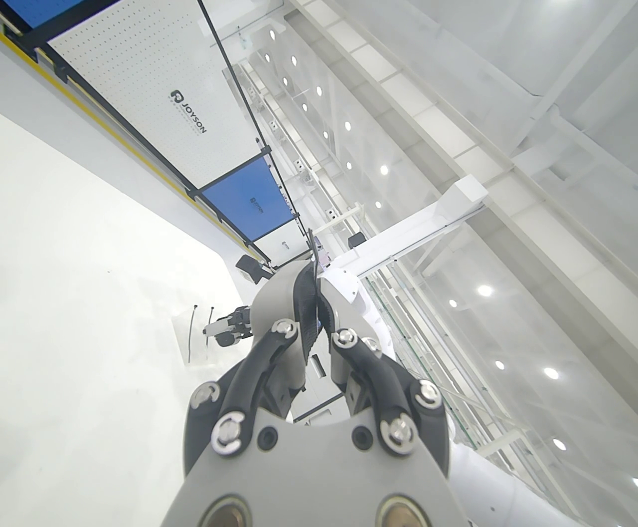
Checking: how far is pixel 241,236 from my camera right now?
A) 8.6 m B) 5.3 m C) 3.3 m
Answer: C)
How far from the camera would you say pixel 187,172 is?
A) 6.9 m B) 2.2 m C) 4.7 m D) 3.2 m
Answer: B)
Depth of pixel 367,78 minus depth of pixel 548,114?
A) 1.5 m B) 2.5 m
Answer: A)
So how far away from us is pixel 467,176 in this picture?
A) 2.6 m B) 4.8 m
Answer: A)
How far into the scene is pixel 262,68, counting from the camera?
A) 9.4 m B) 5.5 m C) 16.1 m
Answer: B)
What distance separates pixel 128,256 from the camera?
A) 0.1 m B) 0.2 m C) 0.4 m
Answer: C)
